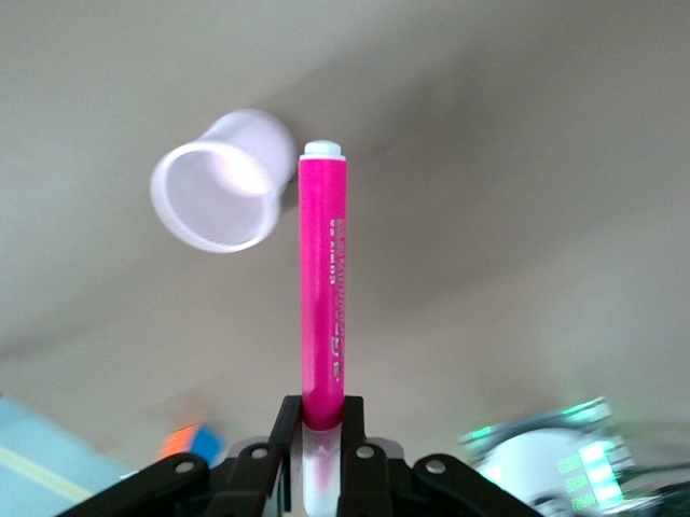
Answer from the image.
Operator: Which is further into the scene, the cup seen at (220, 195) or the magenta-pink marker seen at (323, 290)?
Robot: The cup
